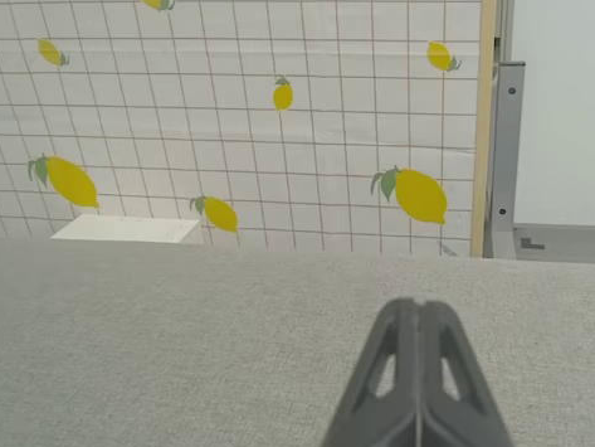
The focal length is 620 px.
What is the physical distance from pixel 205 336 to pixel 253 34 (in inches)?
25.54

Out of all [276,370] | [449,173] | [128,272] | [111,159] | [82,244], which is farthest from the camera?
[111,159]

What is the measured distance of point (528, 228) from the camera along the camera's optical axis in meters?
1.151

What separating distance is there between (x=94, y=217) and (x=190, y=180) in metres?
0.204

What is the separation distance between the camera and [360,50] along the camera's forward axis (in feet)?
2.947

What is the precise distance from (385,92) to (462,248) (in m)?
0.278

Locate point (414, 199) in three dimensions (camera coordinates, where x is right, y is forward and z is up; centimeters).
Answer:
(18.4, 97.2, 3.8)

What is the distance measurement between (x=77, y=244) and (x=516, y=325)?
35.7 cm

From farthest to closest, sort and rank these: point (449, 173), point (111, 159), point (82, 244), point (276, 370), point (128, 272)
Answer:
point (111, 159) → point (449, 173) → point (82, 244) → point (128, 272) → point (276, 370)

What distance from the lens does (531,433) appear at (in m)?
0.275

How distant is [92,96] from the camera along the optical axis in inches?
41.40

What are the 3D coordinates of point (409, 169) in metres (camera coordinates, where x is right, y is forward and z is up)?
(0.172, 0.954, 0.083)

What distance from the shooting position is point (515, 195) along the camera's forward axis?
1096 mm

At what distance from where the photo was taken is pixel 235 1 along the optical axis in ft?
3.017

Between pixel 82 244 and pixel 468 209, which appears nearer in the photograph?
pixel 82 244

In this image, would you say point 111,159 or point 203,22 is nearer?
point 203,22

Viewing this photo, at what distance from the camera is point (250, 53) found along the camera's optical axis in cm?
94.7

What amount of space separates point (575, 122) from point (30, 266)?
889mm

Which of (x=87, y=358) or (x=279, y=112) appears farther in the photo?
(x=279, y=112)

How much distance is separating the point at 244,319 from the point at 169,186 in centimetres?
72.6

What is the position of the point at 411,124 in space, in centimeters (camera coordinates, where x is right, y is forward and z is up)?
(17.0, 92.2, 14.8)

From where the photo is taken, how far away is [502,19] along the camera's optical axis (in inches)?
38.40

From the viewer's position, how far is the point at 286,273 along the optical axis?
0.456 meters
